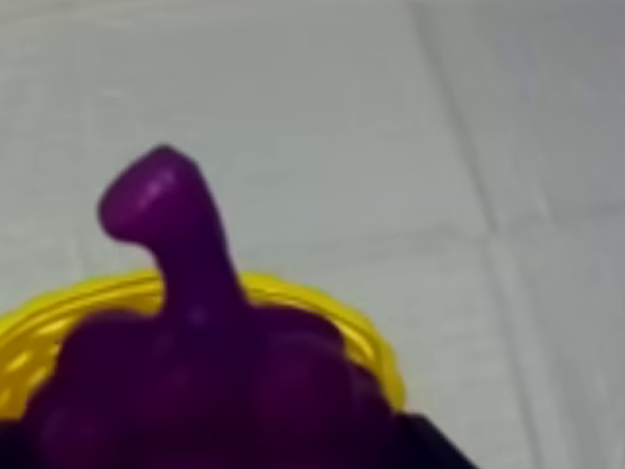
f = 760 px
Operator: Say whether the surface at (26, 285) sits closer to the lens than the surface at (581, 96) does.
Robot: yes
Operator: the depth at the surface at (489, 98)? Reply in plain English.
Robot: Its depth is about 0.49 m.
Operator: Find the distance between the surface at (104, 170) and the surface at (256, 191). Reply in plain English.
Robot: I'd say 0.09 m.
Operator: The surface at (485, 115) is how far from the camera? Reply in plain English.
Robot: It's about 0.48 m away.
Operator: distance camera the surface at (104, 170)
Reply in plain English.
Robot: Maybe 0.43 m.
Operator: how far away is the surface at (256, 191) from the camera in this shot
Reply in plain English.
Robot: It's roughly 0.44 m from the lens.
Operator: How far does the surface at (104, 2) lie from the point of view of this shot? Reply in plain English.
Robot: 0.48 m, roughly.
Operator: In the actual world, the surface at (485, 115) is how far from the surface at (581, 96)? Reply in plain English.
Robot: Roughly 0.08 m.
